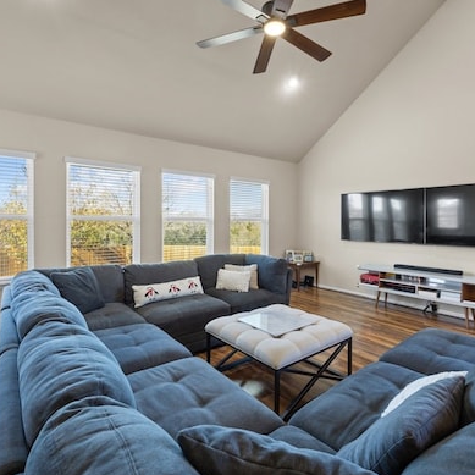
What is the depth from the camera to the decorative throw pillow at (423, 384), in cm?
122.1
